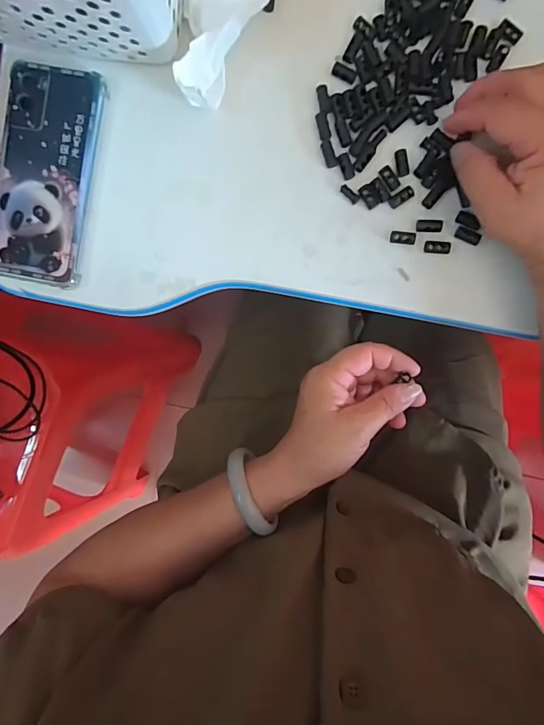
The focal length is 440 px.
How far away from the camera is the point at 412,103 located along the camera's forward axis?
331mm

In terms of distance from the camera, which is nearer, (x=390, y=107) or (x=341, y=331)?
(x=390, y=107)

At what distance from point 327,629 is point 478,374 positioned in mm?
313

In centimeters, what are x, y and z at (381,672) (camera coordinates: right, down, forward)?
(5.9, 16.7, 23.4)

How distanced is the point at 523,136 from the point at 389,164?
0.308 ft

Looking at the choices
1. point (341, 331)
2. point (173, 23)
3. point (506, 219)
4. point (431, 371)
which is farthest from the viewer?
point (341, 331)

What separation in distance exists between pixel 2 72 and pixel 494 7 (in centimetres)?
38.0

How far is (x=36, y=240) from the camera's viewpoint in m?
0.350

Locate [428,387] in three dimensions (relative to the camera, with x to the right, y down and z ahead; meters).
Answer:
(0.154, 0.025, 0.434)

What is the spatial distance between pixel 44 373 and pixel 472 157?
521 millimetres

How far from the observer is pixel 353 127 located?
0.335 metres

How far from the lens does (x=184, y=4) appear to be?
329 millimetres

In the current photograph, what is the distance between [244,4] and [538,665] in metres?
0.461

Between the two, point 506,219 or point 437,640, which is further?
point 506,219

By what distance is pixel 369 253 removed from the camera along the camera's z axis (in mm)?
344

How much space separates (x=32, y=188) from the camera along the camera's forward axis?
1.141ft

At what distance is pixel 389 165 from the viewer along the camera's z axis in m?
0.334

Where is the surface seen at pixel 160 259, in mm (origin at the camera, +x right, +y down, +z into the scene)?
(-91, -84, 359)

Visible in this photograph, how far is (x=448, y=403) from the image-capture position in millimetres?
434

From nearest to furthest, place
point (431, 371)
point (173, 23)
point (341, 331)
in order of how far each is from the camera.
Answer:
point (173, 23) < point (431, 371) < point (341, 331)

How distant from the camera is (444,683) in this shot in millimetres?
228

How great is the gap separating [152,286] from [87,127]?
0.131m

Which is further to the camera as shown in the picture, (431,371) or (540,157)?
(431,371)
